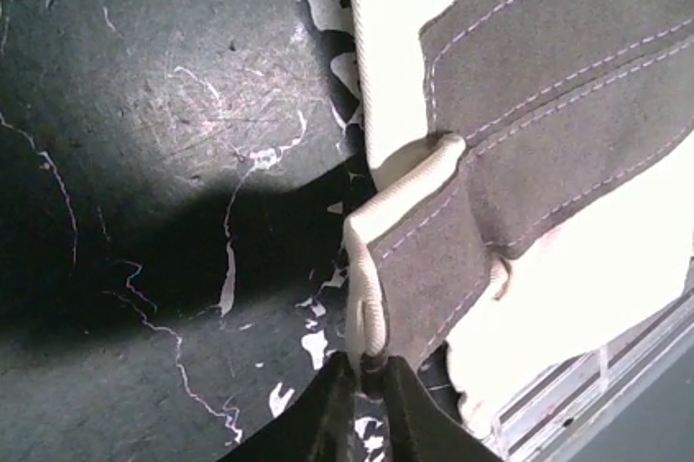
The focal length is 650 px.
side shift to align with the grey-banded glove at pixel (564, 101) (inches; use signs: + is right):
2.1
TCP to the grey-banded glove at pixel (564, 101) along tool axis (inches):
2.7
